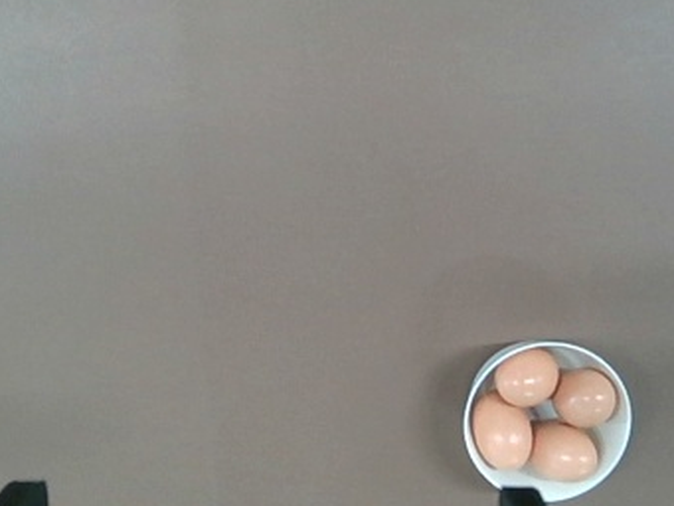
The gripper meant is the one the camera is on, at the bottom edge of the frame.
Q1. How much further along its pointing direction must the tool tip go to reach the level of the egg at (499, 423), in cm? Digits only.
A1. 36.4

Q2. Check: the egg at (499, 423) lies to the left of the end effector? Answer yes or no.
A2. No.

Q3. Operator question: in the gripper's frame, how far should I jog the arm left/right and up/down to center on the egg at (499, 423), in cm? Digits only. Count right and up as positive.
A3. 13.3, -12.4

